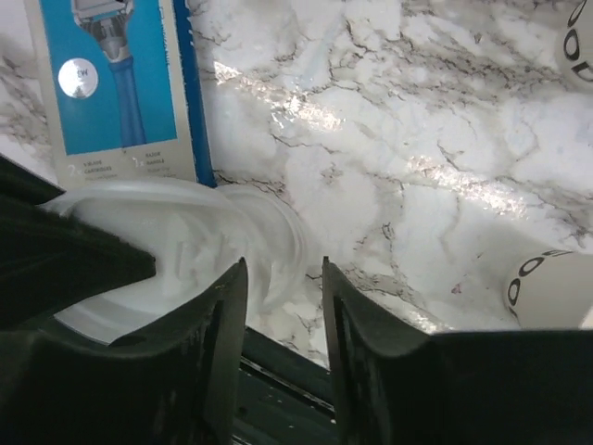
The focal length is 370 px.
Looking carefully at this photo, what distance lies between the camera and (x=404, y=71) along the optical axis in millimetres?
265

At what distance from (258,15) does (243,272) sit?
222mm

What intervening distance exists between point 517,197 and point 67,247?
0.917 ft

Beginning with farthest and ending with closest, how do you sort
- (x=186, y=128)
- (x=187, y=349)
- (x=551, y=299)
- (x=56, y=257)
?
(x=186, y=128)
(x=551, y=299)
(x=56, y=257)
(x=187, y=349)

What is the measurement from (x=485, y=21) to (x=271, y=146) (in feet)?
0.580

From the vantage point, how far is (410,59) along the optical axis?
26.3cm

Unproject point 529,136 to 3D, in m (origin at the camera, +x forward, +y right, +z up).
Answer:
(0.259, 0.166, 0.063)

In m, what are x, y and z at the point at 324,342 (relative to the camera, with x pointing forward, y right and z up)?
(0.295, 0.021, -0.096)

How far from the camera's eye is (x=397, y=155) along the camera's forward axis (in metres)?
0.272

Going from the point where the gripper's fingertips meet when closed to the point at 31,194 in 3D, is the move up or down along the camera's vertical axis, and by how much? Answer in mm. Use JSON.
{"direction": "up", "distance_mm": 30}

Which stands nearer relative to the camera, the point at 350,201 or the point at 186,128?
the point at 186,128

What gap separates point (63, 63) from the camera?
0.265 meters

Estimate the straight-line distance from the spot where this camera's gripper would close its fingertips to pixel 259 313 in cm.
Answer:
16.2

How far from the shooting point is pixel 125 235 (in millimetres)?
147

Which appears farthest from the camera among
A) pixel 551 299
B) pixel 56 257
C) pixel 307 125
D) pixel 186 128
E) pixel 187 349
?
pixel 307 125

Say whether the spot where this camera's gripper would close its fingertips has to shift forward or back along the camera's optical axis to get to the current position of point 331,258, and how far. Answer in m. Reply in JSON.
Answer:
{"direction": "forward", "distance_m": 0.138}

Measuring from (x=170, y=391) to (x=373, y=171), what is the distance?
9.37 inches

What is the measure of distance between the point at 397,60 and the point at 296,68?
0.242ft

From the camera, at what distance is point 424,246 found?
27.6cm

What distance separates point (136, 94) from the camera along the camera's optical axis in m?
0.262

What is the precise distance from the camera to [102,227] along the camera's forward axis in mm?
142

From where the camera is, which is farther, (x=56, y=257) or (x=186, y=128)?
(x=186, y=128)

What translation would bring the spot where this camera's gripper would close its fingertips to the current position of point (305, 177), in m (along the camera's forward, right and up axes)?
(0.133, 0.011, 0.056)

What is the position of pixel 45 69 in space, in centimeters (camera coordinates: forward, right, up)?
(26.6, -18.8, 11.4)

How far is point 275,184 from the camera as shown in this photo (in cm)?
28.6

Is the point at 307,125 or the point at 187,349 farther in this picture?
the point at 307,125
